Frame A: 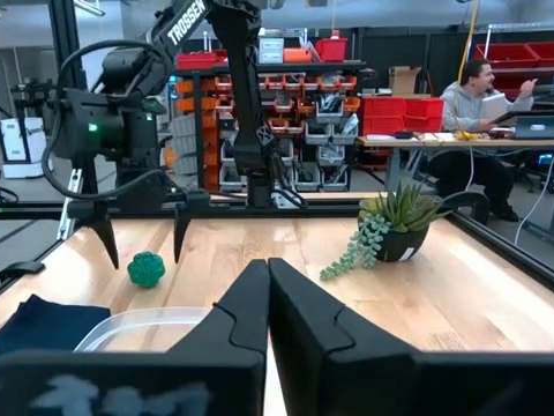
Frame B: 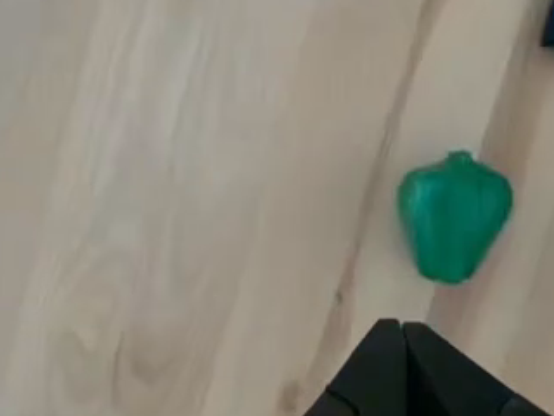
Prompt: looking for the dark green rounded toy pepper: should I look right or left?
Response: Right

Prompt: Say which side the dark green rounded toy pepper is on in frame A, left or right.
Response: Left

